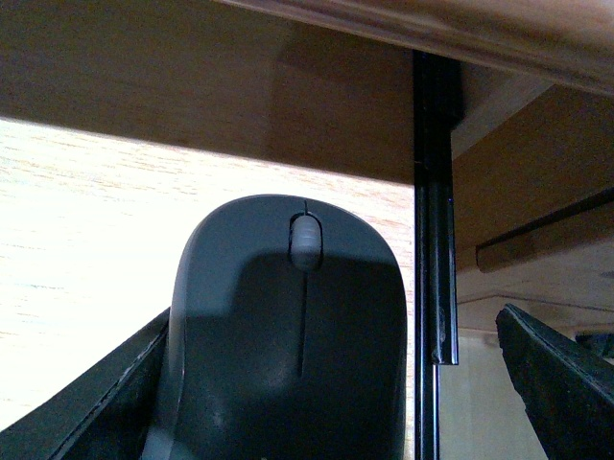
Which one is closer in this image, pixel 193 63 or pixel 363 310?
pixel 363 310

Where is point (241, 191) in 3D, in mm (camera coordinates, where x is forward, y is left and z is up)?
(126, 22, 14)

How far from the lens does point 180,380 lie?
0.076m

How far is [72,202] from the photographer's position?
11.5 cm

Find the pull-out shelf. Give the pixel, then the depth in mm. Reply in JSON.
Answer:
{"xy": [86, 211], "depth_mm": 115}

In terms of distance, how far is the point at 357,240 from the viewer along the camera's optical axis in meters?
0.098

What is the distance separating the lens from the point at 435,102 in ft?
0.466

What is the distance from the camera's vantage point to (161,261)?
114mm

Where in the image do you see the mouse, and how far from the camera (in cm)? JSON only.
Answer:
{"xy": [288, 355], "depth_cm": 8.1}

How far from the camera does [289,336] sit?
8.3cm

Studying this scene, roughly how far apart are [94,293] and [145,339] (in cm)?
3.5

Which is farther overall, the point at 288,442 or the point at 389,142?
the point at 389,142

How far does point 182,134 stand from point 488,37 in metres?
0.094

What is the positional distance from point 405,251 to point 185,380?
8.3 cm

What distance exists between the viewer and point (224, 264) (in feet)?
0.287

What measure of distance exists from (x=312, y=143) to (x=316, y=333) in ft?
0.245

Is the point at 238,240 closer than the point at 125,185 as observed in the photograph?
Yes

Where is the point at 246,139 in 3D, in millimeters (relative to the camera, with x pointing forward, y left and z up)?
(132, 21, 33)

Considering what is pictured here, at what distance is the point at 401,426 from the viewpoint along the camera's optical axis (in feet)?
0.285
